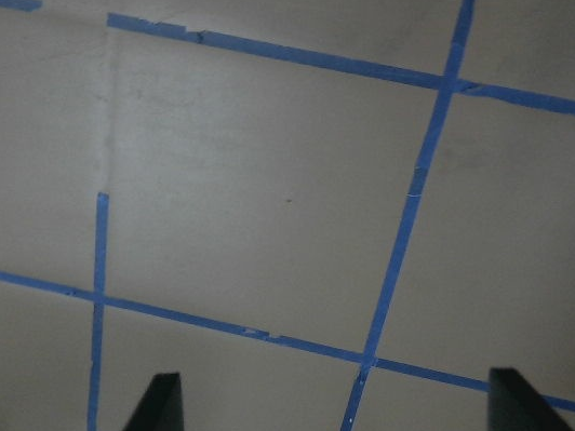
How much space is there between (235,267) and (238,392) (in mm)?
131

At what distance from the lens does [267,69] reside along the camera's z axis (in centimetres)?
35.8

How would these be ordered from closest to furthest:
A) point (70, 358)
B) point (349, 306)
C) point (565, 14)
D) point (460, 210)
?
point (565, 14)
point (460, 210)
point (349, 306)
point (70, 358)

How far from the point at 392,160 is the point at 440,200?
4.8 cm

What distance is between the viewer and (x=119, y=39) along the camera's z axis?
14.44 inches

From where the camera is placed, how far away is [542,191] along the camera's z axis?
0.359 metres

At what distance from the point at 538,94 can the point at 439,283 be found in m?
0.160

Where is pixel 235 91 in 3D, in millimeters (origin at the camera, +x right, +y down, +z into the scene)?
(-39, -92, 367)

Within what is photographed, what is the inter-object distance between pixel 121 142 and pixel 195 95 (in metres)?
0.073

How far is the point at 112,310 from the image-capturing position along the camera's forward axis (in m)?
0.460

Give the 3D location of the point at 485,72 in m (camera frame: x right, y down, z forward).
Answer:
(0.136, -0.098, 0.335)

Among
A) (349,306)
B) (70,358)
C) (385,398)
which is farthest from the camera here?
(70,358)

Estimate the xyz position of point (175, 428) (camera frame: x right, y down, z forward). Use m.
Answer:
(-0.031, 0.058, 0.140)

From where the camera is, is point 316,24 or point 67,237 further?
point 67,237

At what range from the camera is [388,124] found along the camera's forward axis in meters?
0.359

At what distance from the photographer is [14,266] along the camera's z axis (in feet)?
1.506

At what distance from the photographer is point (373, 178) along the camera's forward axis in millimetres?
376

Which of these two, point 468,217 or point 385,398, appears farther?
point 385,398

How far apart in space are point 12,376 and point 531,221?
503 millimetres

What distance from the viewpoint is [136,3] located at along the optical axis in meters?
0.355

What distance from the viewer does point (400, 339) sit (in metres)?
0.424

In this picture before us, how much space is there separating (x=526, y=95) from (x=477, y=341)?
0.202 m

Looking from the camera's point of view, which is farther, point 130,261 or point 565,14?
point 130,261
